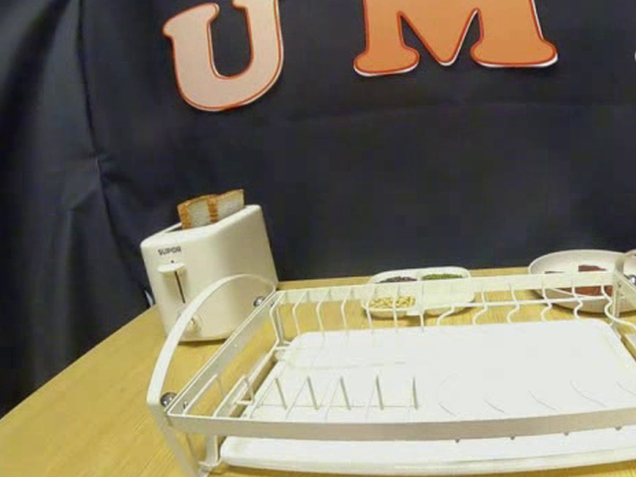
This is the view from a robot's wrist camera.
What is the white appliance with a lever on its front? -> A toaster
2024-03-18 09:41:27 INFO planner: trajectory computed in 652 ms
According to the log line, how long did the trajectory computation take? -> 652 ms
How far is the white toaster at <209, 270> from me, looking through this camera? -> 21.3 inches from the camera.
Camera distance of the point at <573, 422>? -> 8.2 inches.
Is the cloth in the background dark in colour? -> Yes, the cloth in the background is dark.
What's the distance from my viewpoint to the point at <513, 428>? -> The depth is 8.6 inches.
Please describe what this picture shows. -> A white wire dish rack stands on a wooden table with a toaster holding bread and some dishes of food behind it, in front of a dark cloth bearing large orange letters.
